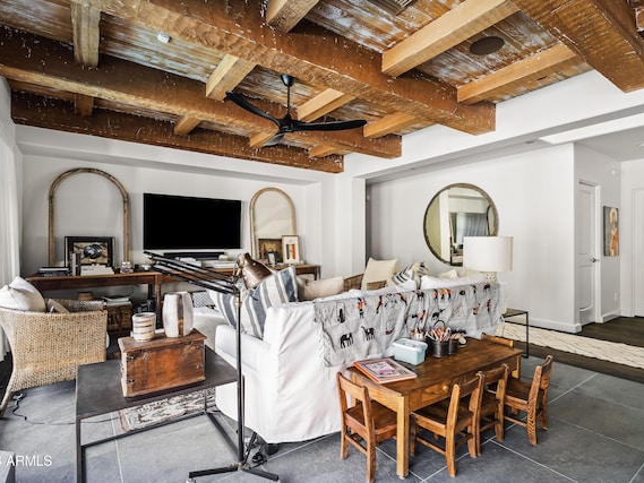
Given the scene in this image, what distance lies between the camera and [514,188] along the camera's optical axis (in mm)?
5090

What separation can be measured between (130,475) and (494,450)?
1.90 meters

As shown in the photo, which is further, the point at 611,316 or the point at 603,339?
the point at 611,316

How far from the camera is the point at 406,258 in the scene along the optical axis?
6637 millimetres

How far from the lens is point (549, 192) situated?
473cm

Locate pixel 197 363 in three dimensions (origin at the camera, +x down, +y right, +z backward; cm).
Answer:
(54, -54, -164)

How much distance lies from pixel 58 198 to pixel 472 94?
4.75 m

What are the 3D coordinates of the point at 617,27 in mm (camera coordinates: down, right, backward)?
(-1210, 1671, -2043)

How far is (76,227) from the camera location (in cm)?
461

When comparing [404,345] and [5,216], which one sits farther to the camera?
[5,216]

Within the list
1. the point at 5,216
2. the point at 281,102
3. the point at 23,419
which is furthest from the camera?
the point at 281,102

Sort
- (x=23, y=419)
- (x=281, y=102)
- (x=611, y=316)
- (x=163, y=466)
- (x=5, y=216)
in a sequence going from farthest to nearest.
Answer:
(x=611, y=316), (x=281, y=102), (x=5, y=216), (x=23, y=419), (x=163, y=466)

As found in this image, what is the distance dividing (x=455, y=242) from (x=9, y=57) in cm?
544

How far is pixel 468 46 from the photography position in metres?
2.70

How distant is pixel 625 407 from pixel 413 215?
4339 mm

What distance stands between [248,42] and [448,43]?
126 centimetres

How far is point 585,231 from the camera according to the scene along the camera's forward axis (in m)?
5.04

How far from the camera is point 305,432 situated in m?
2.03

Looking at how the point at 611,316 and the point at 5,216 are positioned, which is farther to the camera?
the point at 611,316

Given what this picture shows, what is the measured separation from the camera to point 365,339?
2189mm

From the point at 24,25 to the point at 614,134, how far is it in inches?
225

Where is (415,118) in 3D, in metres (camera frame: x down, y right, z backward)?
(-1.24, 0.95, -3.68)

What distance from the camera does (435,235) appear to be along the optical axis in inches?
239
